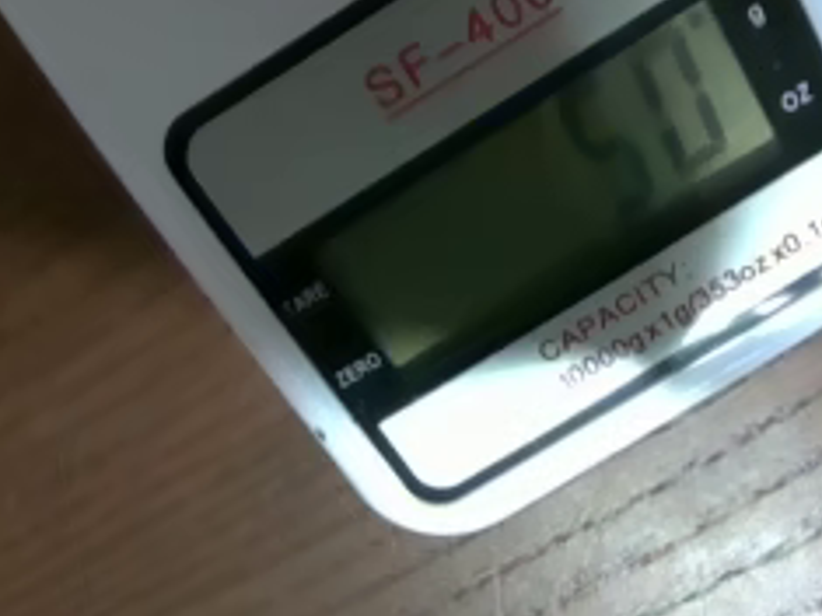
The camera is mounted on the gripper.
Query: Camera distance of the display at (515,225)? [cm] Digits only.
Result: 13.1
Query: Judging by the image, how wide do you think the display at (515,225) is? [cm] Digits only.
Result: 2.1
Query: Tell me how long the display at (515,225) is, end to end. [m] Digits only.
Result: 0.052
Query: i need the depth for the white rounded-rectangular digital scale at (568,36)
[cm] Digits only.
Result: 12.4
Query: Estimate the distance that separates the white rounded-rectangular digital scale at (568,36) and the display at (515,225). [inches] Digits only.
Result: 0.9
